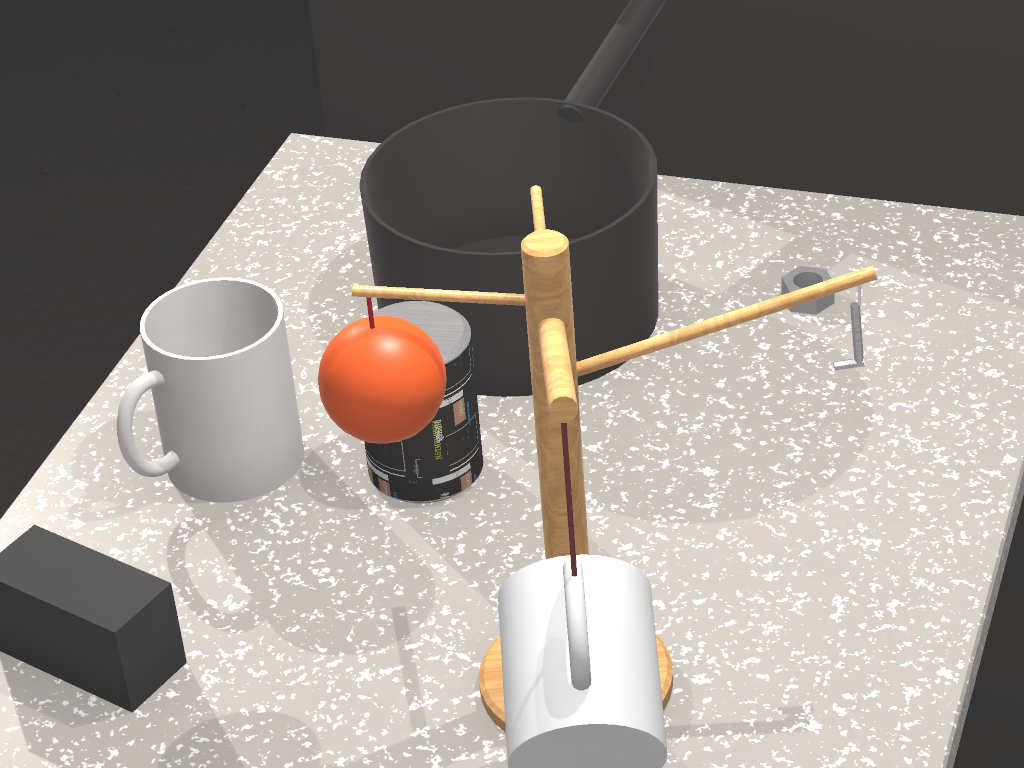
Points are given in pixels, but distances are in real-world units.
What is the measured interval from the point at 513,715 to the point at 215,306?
0.448 metres

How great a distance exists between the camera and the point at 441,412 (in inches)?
60.31

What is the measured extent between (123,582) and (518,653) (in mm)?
280

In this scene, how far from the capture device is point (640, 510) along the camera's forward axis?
1554mm

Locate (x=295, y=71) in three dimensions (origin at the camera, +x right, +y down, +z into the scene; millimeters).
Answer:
(-339, -490, 3906)

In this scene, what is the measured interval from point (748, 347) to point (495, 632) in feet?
1.057

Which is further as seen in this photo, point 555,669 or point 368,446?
point 368,446

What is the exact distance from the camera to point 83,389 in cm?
325.6

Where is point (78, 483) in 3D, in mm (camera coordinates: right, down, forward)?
(-281, 64, 1616)

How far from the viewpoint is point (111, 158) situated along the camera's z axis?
372.9 cm

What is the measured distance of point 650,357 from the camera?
1.684 metres

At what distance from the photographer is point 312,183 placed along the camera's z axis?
6.219 ft

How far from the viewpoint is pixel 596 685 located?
1246mm

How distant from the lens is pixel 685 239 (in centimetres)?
179.8

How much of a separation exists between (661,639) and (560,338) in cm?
28.5

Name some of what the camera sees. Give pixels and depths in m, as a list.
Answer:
- mug (581, 666): 1.229 m
- ball (382, 379): 1.262 m

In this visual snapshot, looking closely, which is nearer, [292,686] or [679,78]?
[292,686]

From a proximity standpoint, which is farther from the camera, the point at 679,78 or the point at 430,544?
the point at 679,78
